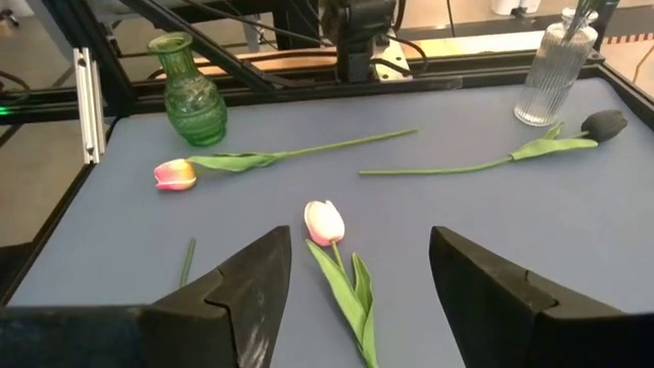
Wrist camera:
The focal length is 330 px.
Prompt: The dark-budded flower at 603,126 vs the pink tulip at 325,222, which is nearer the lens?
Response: the pink tulip

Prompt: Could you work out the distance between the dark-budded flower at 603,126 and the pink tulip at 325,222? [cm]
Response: around 35.3 cm

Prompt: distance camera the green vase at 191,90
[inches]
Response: around 15.7 in

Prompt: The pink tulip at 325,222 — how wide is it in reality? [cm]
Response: around 3.6 cm

